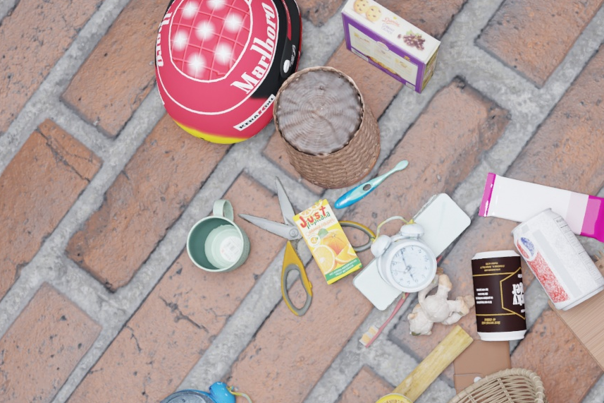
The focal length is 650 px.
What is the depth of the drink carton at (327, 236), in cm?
98.6
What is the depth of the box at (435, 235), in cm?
98.7
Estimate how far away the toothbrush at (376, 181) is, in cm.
101.9
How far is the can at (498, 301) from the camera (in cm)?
96.0
